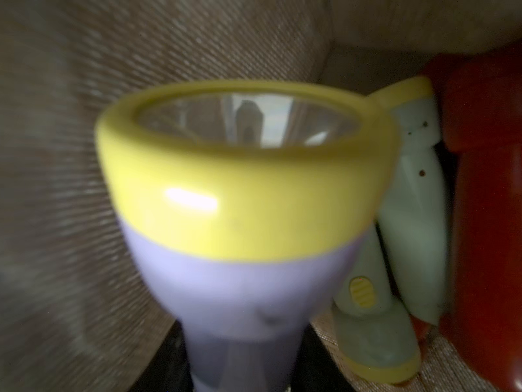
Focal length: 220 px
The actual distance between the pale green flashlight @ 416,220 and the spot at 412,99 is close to 2.2 inches.
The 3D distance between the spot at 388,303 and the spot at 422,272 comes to 1.0 inches.
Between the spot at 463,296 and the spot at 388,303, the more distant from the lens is the spot at 388,303.
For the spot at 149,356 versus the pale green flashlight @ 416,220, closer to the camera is the spot at 149,356.
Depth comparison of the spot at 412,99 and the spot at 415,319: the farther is the spot at 415,319.
